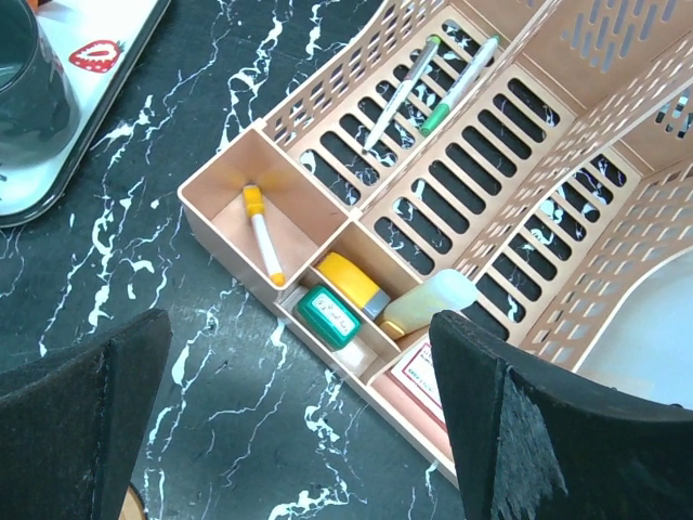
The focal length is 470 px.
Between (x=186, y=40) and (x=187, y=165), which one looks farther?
(x=186, y=40)

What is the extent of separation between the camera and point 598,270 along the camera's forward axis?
14.31 inches

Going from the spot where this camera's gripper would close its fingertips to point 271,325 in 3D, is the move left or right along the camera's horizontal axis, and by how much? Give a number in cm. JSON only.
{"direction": "left", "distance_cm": 4.0}

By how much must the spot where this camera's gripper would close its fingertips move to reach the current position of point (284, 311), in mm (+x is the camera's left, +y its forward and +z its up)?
(25, 156, -14)

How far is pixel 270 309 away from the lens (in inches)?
13.18

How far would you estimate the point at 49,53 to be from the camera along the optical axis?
0.926ft

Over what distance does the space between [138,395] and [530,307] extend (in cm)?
33.1

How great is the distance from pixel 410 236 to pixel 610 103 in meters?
0.184

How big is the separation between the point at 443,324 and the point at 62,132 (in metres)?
0.312

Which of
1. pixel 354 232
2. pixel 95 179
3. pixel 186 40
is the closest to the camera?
pixel 354 232

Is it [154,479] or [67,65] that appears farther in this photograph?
[67,65]

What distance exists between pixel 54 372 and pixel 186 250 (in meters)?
0.265

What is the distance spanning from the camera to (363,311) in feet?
0.989

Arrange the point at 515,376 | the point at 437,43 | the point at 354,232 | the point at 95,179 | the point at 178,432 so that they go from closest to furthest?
the point at 515,376 < the point at 354,232 < the point at 178,432 < the point at 95,179 < the point at 437,43

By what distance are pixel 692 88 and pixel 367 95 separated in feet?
0.793

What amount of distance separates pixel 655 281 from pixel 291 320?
0.259m

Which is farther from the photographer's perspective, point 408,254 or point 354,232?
point 408,254

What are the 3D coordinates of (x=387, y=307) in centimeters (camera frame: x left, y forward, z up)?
(-2.6, 30.6, -3.1)

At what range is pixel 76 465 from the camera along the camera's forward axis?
0.291 feet

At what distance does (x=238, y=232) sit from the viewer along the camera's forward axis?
34.8 cm

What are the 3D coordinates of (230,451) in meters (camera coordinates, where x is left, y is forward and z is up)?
(0.080, 0.317, -0.131)

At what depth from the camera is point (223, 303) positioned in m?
0.339

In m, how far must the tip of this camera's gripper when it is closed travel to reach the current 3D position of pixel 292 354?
0.200

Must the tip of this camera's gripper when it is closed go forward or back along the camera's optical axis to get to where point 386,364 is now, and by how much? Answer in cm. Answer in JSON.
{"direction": "forward", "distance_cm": 15.6}

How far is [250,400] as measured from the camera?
32.7 cm

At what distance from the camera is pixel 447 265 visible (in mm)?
377

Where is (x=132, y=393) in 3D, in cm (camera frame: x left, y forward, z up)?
(5.5, 11.7, -3.4)
